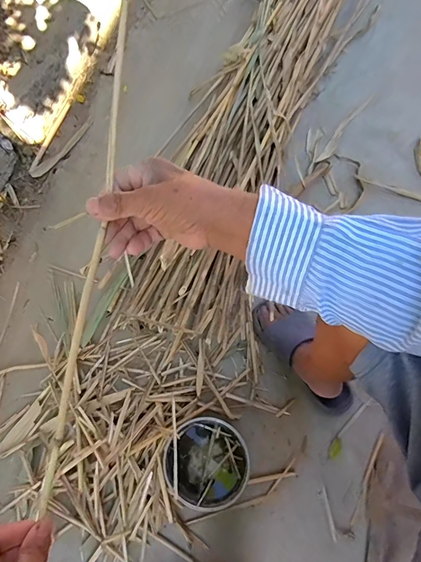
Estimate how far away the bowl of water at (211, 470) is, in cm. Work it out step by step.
Opposite edges: (207, 416), (207, 512)
True span ≈ 19.0 cm
Apparent span = 512 − 416 = 96 px
Focal length ≈ 370 px
Depth = focal length × true span / apparent span = 370 × 19.0 / 96 = 73.2 cm
